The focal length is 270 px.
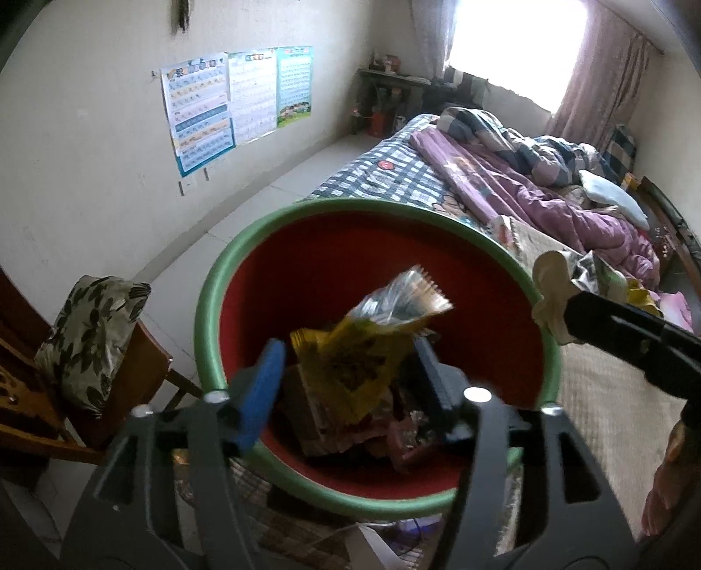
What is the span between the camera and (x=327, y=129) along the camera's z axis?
2114mm

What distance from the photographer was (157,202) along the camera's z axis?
1023mm

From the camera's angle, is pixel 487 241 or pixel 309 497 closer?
pixel 309 497

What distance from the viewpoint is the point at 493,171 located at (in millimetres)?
1168

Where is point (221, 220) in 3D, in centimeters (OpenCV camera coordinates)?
(-78.2, -33.2, 149.7)

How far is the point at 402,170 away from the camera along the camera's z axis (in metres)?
1.08

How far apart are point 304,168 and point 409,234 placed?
6.274ft

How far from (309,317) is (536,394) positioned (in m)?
0.22

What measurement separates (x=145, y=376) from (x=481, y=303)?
708 millimetres

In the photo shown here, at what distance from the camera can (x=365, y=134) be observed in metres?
2.52

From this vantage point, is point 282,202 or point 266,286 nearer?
point 266,286

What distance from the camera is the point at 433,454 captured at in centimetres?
16.0

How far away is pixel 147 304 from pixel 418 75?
9.798 ft

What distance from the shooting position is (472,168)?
44.50 inches

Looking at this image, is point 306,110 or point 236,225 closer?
point 236,225

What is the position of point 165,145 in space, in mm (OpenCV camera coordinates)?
(-835, -588, 912)

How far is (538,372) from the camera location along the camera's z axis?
0.471 ft

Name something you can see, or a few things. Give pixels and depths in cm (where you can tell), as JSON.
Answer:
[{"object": "red bin", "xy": [219, 281], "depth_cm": 14.3}, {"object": "yellow snack wrapper", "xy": [372, 346]}]
